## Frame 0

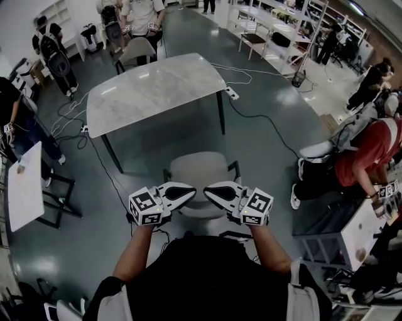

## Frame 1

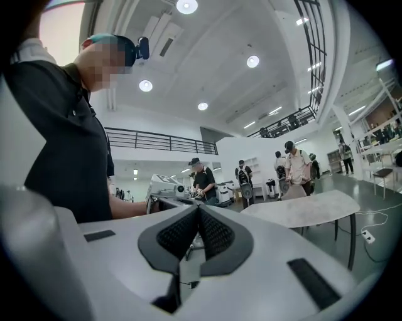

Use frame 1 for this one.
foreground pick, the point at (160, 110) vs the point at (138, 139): The point at (138, 139).
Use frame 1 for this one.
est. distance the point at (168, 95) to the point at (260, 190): 6.50 metres.
